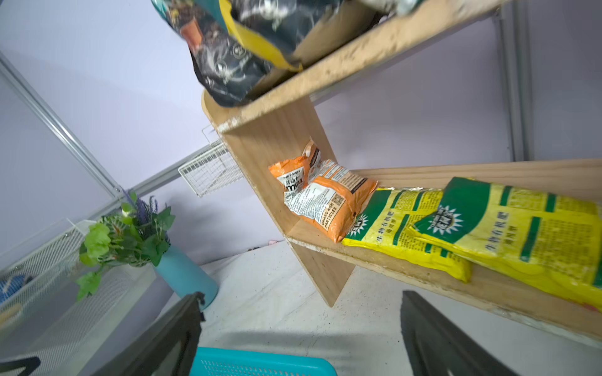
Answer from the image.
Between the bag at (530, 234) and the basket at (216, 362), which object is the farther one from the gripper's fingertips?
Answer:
The basket.
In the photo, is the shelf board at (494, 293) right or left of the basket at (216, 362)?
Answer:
Right.
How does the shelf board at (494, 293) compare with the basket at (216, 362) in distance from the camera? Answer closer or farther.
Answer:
Closer.
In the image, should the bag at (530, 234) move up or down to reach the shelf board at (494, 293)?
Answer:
Down.
